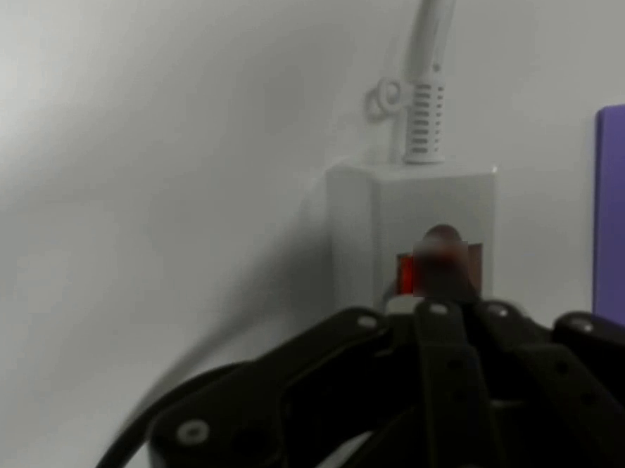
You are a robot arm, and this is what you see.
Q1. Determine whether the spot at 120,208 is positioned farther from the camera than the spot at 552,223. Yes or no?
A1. no

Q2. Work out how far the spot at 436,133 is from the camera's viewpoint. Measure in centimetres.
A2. 19.9 cm

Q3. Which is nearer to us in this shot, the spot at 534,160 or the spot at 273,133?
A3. the spot at 273,133

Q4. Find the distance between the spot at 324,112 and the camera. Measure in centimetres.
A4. 19.1 cm

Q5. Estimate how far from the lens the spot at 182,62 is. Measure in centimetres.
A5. 17.3 cm

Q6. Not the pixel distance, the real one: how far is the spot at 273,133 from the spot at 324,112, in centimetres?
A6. 2.1 cm

